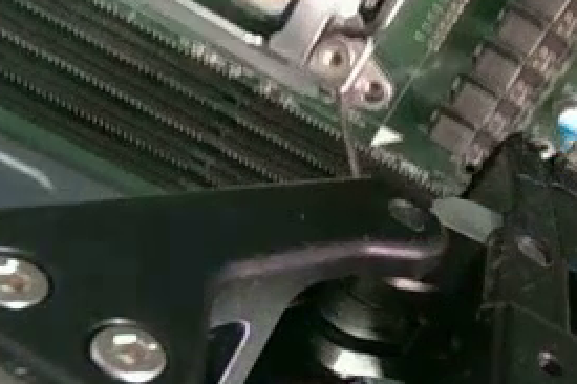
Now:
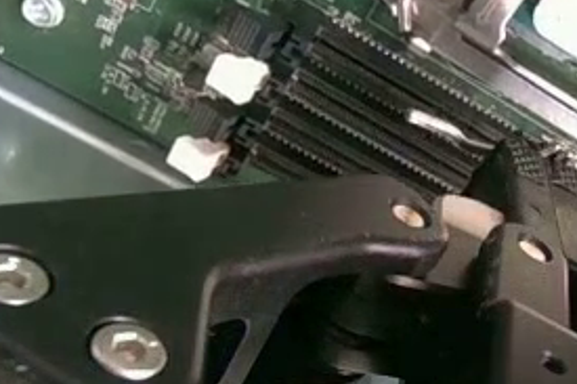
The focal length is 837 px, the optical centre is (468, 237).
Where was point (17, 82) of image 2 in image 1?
out of view
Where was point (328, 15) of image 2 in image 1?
out of view
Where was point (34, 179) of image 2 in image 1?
out of view
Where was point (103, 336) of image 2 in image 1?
on the gripper
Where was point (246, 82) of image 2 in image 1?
out of view
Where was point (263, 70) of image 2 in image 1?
out of view
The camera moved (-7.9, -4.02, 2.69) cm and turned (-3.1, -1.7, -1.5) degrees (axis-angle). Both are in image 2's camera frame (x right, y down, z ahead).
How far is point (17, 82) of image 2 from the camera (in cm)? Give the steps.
Match in image 1: out of view, so can't triangulate
Depth by eye: about 17.2 cm
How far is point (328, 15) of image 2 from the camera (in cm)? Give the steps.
Match in image 1: out of view, so can't triangulate
Depth by eye: about 16.3 cm
